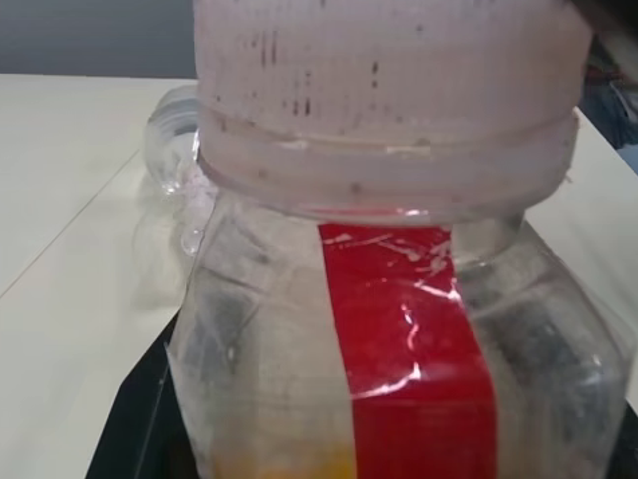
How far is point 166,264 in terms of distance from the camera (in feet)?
1.016

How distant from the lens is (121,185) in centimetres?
39.6

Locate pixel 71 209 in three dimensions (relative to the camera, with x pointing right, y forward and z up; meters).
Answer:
(-0.174, 0.368, 0.021)

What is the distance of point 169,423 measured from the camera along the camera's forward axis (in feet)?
0.203

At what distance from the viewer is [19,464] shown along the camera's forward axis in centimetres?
20.7

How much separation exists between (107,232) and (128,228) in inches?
0.51

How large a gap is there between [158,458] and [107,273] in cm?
27.2

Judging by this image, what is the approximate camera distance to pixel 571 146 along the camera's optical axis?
66mm

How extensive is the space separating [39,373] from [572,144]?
254 millimetres

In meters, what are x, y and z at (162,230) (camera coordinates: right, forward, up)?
(-0.098, 0.330, 0.006)

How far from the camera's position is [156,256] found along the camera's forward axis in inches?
12.47

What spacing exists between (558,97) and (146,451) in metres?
0.060

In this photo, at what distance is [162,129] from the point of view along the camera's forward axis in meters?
0.343

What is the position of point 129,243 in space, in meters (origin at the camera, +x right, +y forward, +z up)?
(-0.121, 0.335, -0.003)

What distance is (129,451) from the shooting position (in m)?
0.059

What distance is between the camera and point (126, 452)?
59 mm
